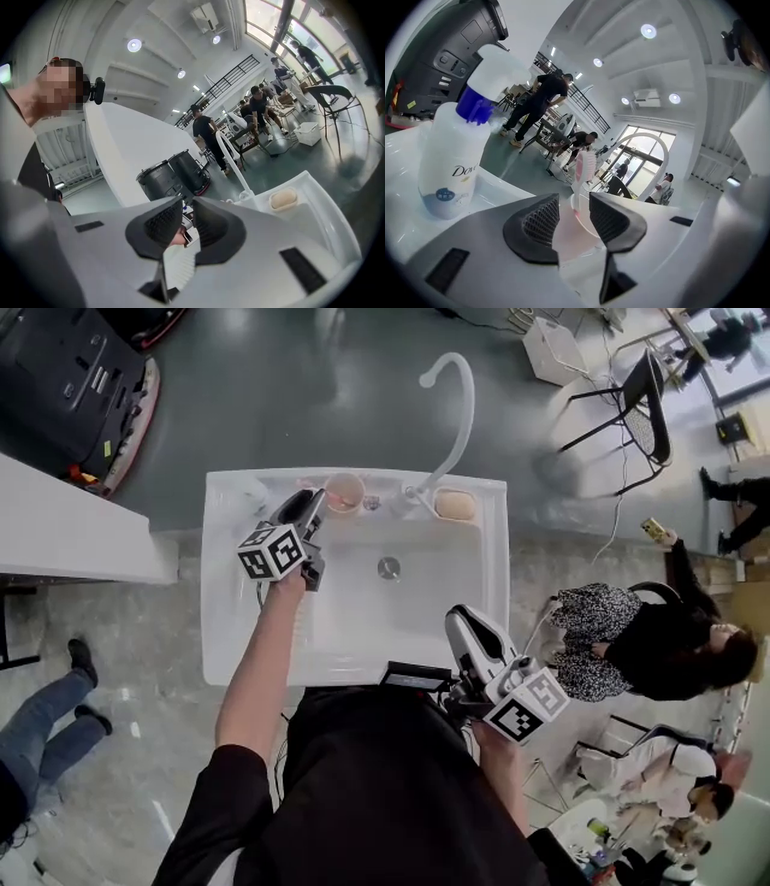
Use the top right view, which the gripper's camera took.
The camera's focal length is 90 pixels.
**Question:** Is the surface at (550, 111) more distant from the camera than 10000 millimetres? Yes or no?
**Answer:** no

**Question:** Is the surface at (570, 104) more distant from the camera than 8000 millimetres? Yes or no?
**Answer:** no

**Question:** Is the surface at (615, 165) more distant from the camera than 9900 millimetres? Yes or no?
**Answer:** no

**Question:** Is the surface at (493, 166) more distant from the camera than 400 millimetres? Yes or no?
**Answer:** yes

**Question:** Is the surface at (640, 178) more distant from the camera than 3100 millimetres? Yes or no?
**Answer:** yes

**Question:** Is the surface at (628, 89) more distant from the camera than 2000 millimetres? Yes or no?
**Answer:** yes

